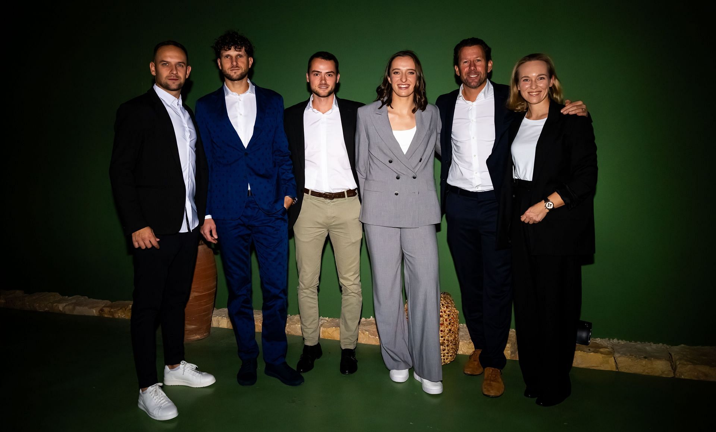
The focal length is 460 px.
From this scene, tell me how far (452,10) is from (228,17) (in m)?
1.99

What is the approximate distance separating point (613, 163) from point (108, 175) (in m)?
4.72

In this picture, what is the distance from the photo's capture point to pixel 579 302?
2703 mm

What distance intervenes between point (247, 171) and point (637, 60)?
9.44 feet

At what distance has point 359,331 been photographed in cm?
385

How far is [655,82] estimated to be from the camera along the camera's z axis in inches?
129

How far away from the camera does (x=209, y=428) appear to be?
8.57 ft

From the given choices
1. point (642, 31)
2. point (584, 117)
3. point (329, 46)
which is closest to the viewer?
point (584, 117)

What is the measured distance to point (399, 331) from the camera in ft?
10.1

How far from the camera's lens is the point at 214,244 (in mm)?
4051

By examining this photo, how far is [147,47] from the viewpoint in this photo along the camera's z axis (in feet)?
14.6

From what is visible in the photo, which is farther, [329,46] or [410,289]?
[329,46]

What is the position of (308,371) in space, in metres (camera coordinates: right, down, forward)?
(-0.36, 1.12, 3.30)

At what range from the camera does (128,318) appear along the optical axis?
4.55 m

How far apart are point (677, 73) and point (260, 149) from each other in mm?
2968

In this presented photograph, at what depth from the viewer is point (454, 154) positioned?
3100mm

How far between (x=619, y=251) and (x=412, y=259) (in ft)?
5.83

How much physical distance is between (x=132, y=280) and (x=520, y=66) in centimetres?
427

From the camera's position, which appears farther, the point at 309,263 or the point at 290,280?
the point at 290,280

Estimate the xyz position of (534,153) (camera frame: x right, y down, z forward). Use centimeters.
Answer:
(104, -37, 270)

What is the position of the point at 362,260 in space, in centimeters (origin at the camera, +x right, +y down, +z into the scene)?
(4, 40, 407)

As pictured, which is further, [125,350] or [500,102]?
[125,350]

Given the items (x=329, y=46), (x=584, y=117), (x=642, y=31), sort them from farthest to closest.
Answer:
(x=329, y=46) > (x=642, y=31) > (x=584, y=117)
